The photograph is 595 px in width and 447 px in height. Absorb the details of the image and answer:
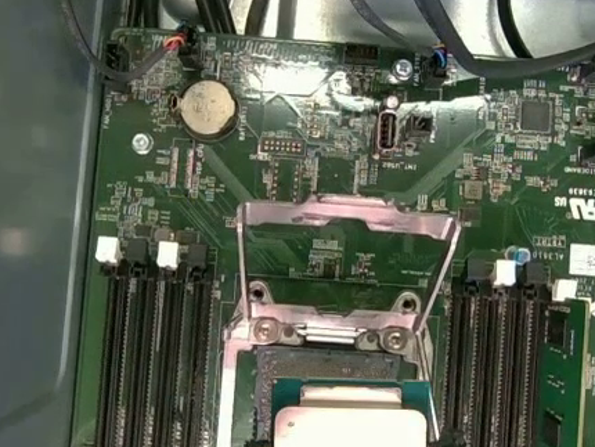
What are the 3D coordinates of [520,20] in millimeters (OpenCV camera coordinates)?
(91, -83, 221)

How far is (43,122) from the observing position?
0.17 meters

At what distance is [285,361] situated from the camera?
0.19 metres

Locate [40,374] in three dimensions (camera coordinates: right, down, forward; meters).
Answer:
(-0.083, 0.049, 0.179)

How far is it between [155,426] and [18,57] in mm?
129

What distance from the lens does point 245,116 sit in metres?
0.21

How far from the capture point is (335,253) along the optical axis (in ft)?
0.67

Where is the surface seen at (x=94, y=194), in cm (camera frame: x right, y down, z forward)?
(-7.5, -1.1, 20.5)

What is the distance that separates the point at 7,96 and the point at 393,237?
0.431 feet

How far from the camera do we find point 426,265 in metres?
0.20

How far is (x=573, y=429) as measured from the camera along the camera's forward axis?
16.8 cm

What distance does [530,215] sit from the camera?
203mm

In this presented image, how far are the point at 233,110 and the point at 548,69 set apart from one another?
0.12 metres

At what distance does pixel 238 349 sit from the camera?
0.652ft

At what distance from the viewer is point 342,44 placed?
0.21 m

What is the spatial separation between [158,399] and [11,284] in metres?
0.07

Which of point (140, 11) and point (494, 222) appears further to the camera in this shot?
point (140, 11)

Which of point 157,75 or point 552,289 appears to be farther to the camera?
point 157,75

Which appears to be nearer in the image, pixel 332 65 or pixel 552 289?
pixel 552 289

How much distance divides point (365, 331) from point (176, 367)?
2.73 inches

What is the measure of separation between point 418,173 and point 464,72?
0.140 feet
